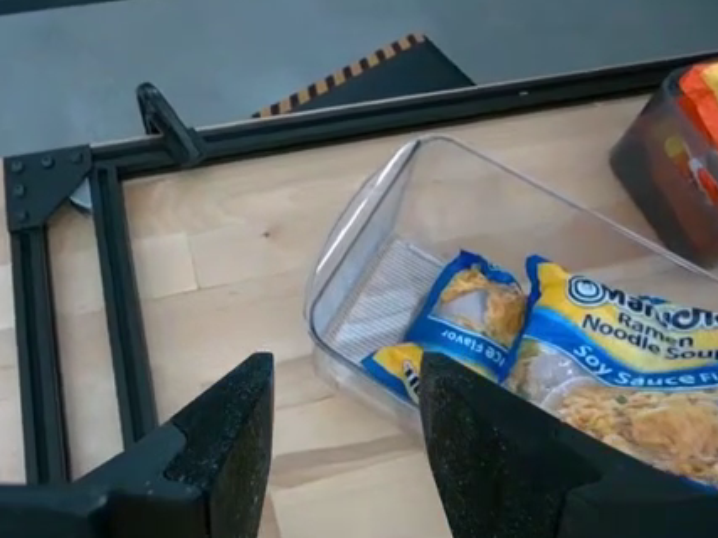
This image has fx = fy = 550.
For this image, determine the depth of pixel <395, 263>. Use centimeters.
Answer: 40.5 centimeters
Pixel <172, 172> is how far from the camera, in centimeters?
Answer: 39.8 centimeters
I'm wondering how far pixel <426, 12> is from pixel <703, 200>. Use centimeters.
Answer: 149.7 centimeters
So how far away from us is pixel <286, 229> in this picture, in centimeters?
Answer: 39.9 centimeters
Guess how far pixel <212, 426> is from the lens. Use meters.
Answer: 0.071 meters
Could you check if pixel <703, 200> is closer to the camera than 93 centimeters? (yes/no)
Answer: Yes
